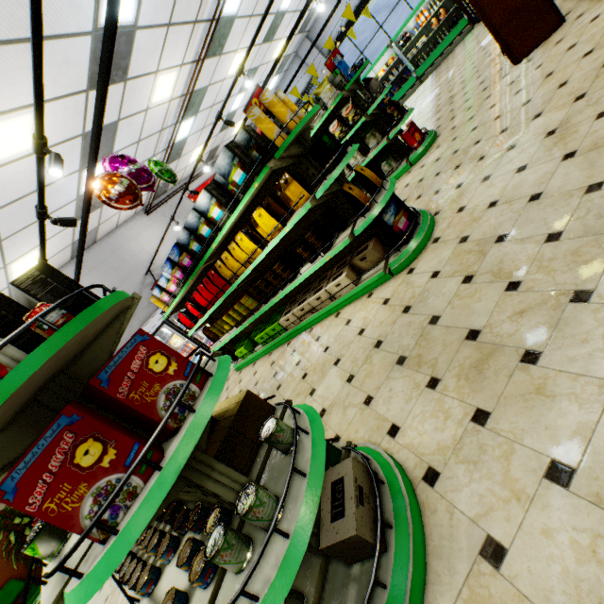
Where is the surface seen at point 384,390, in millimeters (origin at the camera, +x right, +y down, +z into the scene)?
(684, 731, 2502)

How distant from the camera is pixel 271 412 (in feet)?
6.82

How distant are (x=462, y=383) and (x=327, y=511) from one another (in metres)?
1.13

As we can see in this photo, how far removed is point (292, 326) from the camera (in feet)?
16.4

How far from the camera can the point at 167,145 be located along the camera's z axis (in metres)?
8.84

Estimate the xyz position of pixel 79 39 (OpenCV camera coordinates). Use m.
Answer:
(-3.06, -3.62, 4.16)

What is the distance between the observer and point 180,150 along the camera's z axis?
32.6 feet

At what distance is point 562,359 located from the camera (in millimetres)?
1574

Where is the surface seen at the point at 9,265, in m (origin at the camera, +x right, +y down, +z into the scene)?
(-6.10, -0.76, 6.30)

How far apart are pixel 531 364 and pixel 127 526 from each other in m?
2.02

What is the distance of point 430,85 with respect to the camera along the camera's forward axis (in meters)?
10.5

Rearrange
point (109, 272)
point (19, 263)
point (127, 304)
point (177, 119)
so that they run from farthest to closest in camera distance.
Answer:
point (109, 272) → point (177, 119) → point (19, 263) → point (127, 304)

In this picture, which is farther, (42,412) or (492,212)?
(492,212)

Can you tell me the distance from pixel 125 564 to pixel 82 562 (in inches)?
62.0

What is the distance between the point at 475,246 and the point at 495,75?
15.9 feet

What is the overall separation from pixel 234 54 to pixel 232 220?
7662 millimetres

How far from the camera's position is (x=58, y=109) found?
467 cm

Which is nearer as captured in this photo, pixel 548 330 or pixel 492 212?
pixel 548 330

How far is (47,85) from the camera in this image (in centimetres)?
422

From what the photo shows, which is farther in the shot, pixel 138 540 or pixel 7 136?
pixel 7 136

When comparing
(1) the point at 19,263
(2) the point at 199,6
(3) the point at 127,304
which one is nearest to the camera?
(3) the point at 127,304

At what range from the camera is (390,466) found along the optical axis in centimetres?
186

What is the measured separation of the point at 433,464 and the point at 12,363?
212 cm
